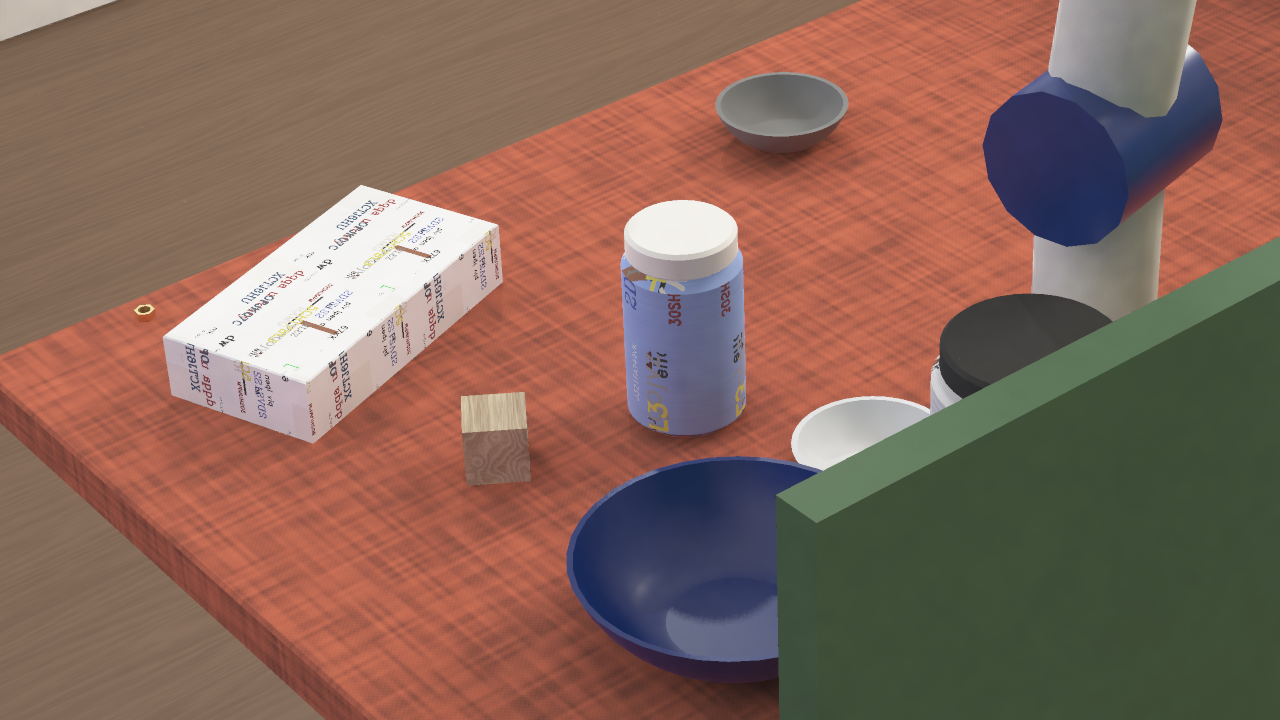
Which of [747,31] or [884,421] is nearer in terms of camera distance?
[884,421]

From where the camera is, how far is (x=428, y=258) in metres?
1.57

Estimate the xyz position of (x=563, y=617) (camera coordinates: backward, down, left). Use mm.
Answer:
(-1369, 120, 36)

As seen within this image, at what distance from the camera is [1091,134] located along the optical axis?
1.33 m

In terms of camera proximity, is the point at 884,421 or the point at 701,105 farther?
the point at 701,105

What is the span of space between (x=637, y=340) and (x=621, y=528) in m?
0.12

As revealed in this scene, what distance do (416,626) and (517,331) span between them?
251 millimetres

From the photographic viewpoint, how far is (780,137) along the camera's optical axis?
1.69 metres

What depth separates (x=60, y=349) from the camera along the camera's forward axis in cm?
157.5

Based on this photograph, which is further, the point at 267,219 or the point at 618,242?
the point at 267,219

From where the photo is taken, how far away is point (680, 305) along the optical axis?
1434mm

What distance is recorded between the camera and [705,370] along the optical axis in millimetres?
1457

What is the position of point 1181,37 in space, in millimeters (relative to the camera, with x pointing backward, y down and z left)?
(-1322, -145, -243)

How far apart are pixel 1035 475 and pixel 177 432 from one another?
62.8 cm

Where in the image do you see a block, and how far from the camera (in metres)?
[495, 438], 1.443 metres

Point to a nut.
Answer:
(144, 313)

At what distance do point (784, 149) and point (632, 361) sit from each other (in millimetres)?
277

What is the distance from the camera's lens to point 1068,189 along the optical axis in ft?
4.43

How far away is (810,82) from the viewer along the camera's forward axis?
174.8 cm
